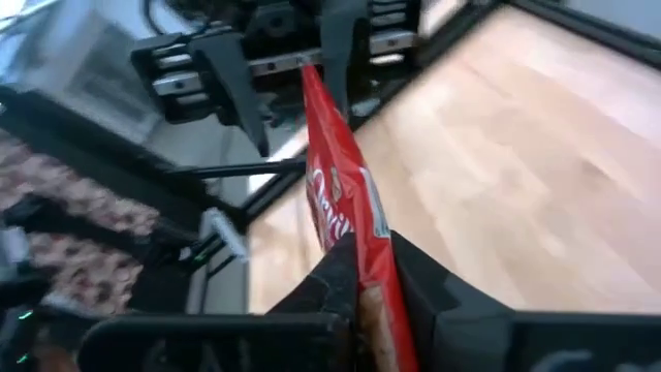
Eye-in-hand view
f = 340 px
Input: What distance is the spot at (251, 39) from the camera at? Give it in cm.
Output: 20.7 centimetres
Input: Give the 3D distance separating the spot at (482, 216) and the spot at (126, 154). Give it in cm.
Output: 65.7 centimetres
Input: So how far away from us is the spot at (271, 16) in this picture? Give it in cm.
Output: 20.1 centimetres
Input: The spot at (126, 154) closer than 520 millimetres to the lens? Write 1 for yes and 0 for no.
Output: 0
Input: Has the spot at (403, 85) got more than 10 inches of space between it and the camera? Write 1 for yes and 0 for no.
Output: 1
